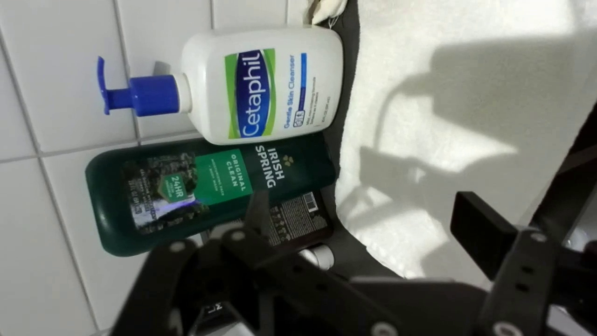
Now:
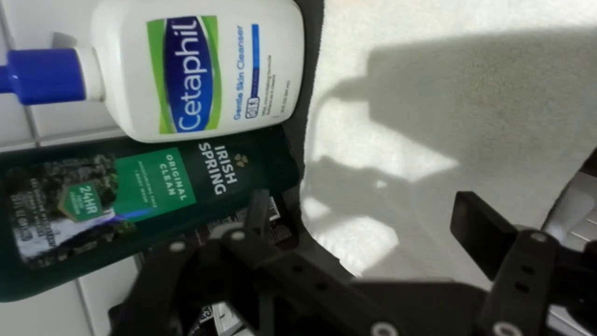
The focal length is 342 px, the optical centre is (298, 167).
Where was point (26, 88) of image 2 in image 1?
[142, 104]
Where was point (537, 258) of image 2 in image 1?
on the gripper
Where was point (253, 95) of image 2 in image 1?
[300, 108]
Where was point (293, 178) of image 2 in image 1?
[330, 177]
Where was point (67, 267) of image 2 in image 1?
[163, 235]
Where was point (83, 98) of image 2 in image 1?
[177, 111]
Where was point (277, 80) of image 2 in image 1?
[320, 96]
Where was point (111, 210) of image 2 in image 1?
[192, 195]
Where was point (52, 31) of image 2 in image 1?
[154, 60]
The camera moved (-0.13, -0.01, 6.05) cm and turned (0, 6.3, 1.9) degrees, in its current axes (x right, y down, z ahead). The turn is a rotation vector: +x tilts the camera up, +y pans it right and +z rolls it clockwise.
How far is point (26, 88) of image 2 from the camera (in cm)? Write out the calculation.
Same point in image 1: (142, 104)
Lens distortion: small
With the camera's turn undone = (142, 104) rotated by (0, -6.3, -1.9) degrees = (92, 106)
Parallax in x = 92 - 26 = 66 px
Pixels from centre = 92 - 298 = -206 px
Depth = (focal length * move right - pixels from centre * move ahead) / parallax = (342 * (-0.13) - (-206) * 6.05) / 66 = (-44.46 - (-1246.3)) / 66 = 1201.84 / 66 = 18.2 cm
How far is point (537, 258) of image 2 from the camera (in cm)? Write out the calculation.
Same point in image 1: it moves with the camera, so can't triangulate
Estimated depth: about 9.8 cm
